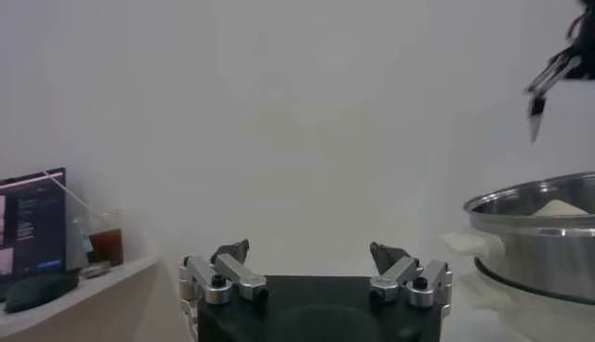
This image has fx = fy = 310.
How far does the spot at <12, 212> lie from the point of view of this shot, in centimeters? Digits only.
71.3
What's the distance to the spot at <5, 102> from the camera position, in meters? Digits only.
0.745
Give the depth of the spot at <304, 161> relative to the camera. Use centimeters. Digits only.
68.7
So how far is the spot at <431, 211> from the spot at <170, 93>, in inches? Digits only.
25.6
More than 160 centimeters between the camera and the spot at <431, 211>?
no
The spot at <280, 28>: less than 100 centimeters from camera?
yes
